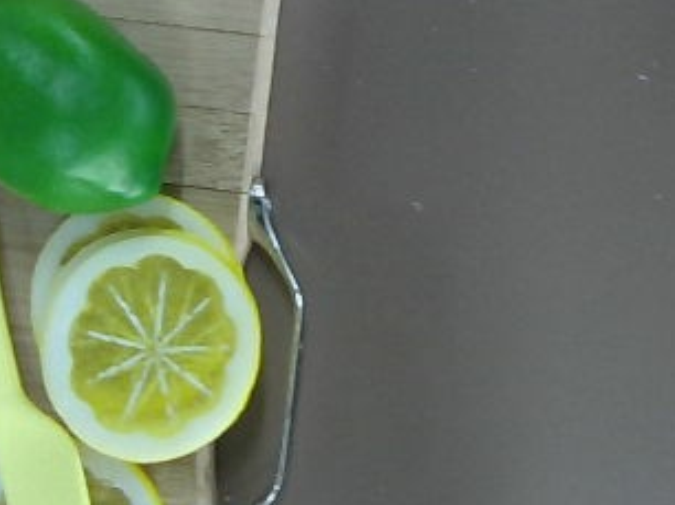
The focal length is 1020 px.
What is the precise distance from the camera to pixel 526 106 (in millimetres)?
294

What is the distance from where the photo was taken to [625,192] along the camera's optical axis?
292 millimetres

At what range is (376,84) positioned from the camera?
300 mm

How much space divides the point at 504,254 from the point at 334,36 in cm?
8.2

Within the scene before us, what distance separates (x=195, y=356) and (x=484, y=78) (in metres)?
0.11

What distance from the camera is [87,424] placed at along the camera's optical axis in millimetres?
282

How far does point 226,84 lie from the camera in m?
0.29

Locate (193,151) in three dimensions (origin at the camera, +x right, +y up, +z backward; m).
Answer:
(-0.040, 0.029, -0.291)

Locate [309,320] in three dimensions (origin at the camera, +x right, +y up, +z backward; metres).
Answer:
(-0.008, -0.020, -0.306)

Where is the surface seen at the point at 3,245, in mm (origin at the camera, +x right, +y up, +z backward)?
(-93, 2, -299)

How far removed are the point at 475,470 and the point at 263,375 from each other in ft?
0.22

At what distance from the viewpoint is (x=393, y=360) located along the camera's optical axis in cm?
30.3

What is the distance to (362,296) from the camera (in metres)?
0.30

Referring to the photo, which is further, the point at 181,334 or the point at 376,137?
the point at 376,137

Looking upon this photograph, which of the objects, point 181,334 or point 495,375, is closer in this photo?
point 181,334

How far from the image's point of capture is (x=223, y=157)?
0.951ft

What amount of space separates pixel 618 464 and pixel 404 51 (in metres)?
0.14

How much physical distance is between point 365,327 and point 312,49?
0.08 metres

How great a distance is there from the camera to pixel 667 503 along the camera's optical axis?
294 mm

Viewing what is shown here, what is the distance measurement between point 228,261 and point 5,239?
0.220ft

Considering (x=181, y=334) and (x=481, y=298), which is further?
(x=481, y=298)
